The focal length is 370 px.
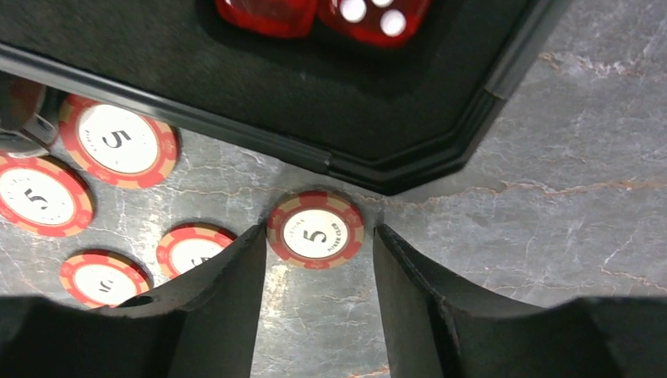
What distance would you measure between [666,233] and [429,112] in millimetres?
153

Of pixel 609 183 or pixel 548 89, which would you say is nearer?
pixel 548 89

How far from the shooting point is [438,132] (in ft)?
0.234

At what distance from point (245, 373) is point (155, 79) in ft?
0.287

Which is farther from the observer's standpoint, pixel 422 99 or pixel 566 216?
pixel 566 216

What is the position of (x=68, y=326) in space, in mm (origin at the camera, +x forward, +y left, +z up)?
(37, 28, -14)

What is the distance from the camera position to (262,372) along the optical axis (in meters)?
0.212

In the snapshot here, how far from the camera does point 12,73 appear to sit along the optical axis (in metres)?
0.068

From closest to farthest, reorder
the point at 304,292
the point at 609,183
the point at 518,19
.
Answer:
the point at 518,19, the point at 609,183, the point at 304,292

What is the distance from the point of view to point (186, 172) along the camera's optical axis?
0.134m

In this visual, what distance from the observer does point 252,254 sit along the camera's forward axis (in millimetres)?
115

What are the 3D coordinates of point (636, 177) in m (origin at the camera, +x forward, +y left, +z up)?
(0.140, -0.114, 0.004)

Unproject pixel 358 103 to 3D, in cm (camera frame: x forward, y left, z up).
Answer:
(6.7, -0.5, 1.6)

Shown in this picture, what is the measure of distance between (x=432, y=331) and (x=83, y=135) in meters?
0.126

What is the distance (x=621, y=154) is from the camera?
13.4 cm

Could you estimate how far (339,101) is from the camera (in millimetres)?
67

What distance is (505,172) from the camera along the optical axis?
5.41 inches

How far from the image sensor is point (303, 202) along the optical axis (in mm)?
141

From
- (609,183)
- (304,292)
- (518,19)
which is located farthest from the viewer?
(304,292)

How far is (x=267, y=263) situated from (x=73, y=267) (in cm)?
8.6

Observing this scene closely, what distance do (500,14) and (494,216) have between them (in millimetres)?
105

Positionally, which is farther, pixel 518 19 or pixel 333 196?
pixel 333 196

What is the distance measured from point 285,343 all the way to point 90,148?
135mm
